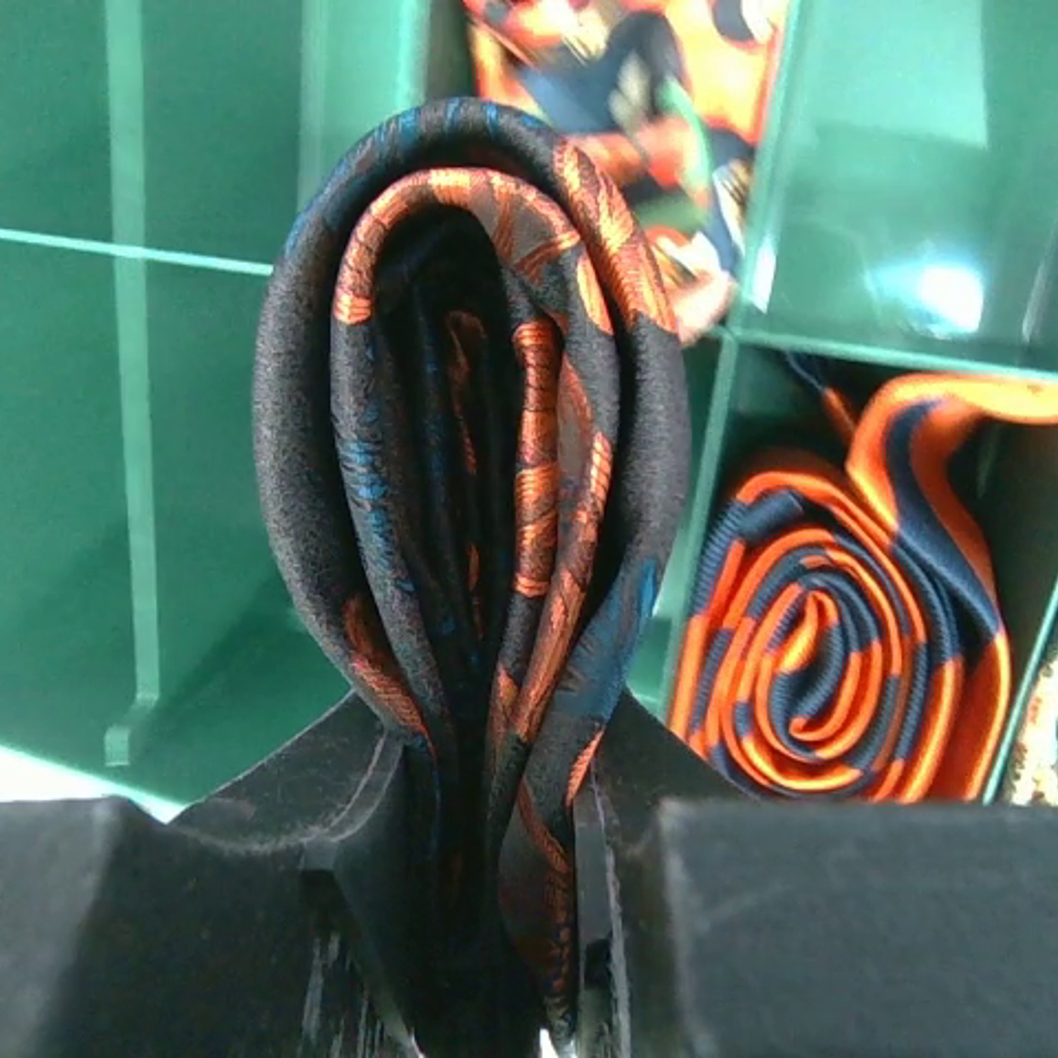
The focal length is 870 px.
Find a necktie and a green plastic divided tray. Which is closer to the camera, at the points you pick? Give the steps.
Necktie: at (472, 419), depth ~ 10.2 cm
Green plastic divided tray: at (71, 186), depth ~ 21.0 cm
Comparison: 10.2 < 21.0
Closer to the camera: necktie
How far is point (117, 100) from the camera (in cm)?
16.7
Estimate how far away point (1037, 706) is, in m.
0.146
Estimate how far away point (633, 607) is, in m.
0.088
